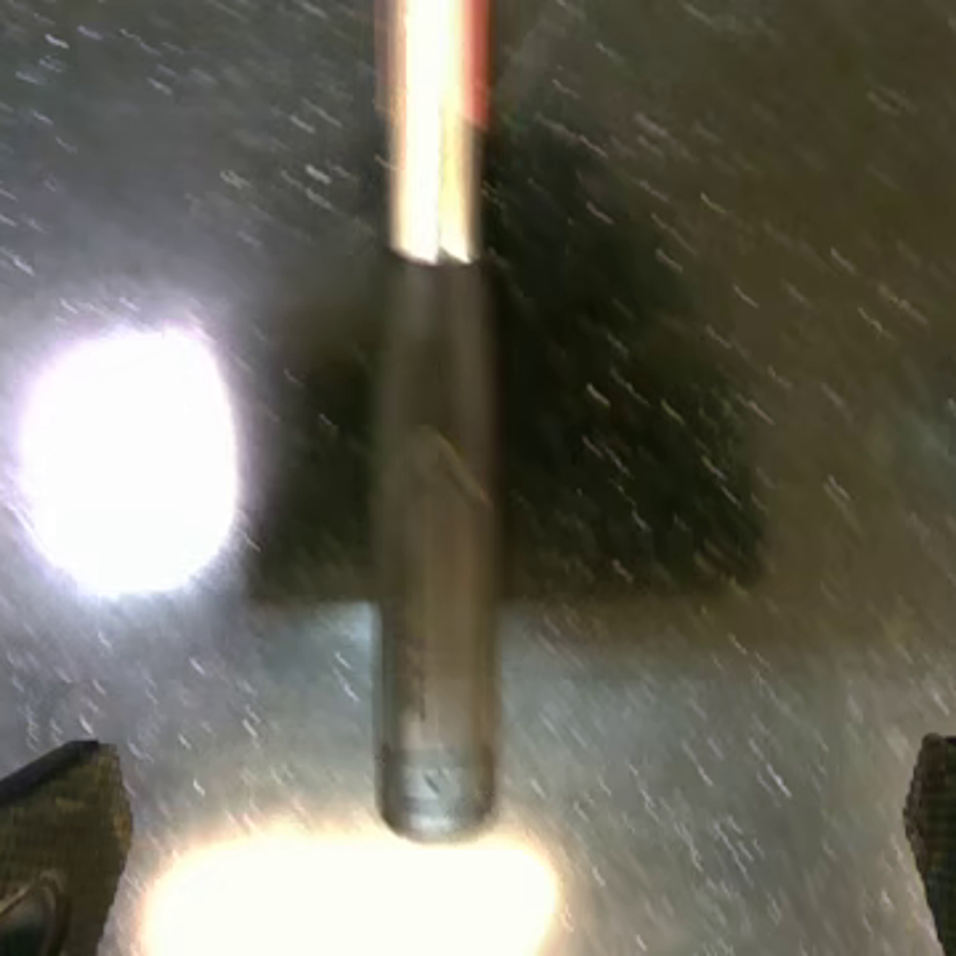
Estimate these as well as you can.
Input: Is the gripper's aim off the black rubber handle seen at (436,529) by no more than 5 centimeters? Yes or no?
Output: Yes
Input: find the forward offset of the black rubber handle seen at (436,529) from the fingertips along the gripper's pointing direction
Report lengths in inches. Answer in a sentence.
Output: The forward offset of the black rubber handle seen at (436,529) from the gripper's fingertips along the gripper's pointing direction is 0.7 inches.
